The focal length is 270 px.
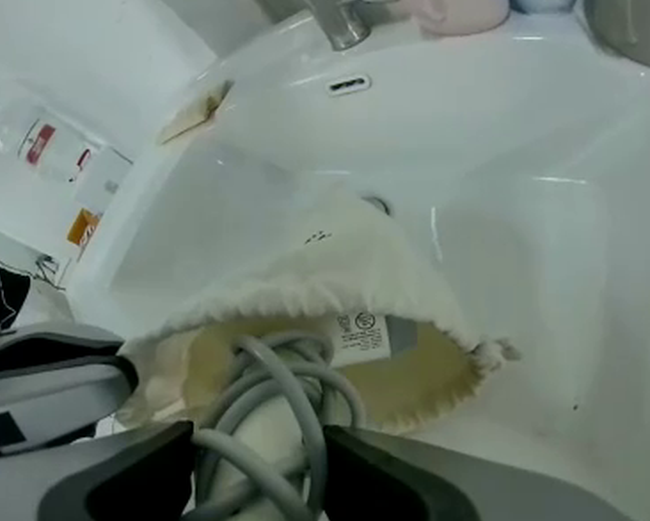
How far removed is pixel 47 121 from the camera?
0.729 m

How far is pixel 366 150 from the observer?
1.107 feet

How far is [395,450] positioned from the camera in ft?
0.217

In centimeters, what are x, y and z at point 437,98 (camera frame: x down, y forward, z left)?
(-15.5, 24.6, -11.3)

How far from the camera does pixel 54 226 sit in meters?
2.305

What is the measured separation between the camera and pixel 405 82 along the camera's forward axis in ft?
0.813

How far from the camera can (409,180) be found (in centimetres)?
32.8

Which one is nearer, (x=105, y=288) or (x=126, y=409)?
(x=126, y=409)

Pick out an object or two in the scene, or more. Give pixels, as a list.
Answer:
- grey cord (283, 379)

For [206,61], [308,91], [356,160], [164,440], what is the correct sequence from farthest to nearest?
[206,61]
[356,160]
[308,91]
[164,440]

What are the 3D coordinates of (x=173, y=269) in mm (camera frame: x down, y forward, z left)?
(10, 406, 255)

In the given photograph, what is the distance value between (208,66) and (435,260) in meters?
0.505

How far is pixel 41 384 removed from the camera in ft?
0.202

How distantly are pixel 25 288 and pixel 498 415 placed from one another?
1.816 m

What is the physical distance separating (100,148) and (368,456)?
1496mm

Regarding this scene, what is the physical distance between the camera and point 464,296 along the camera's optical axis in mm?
244

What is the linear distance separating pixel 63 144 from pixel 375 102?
4.488ft

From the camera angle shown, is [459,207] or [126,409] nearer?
[126,409]
